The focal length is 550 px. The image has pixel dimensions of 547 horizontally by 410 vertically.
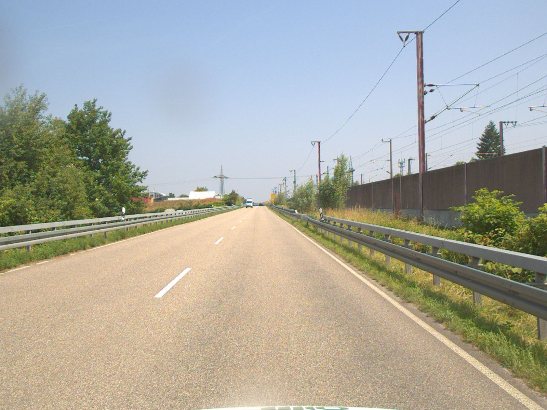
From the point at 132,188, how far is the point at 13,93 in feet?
46.2

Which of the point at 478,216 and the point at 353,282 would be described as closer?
the point at 353,282

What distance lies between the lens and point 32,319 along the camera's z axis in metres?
7.42

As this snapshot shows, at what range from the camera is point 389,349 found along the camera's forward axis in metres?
5.95

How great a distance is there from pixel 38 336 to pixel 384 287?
20.2 feet

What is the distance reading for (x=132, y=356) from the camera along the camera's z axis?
5634 mm

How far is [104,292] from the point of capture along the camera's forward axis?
31.4ft

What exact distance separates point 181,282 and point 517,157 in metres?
15.9

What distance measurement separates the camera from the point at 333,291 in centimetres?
976

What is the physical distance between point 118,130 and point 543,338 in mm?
34095

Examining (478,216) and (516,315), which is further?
(478,216)

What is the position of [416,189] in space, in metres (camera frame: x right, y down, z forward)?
(9.22, -0.97, 35.57)

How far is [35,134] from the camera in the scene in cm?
2225

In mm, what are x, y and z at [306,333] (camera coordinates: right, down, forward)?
(394, 1465, 6581)

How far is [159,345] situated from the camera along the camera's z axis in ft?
19.9

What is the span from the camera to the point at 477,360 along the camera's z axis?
5.50 metres

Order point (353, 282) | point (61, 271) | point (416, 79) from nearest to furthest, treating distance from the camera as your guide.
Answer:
1. point (353, 282)
2. point (61, 271)
3. point (416, 79)

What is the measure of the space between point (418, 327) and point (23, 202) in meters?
18.2

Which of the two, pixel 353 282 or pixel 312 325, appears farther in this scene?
pixel 353 282

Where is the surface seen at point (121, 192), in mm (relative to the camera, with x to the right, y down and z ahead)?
(-9913, -798, 35955)

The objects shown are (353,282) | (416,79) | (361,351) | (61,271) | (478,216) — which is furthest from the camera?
(416,79)

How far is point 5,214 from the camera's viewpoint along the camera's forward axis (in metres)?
19.0

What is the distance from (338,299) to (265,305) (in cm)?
129
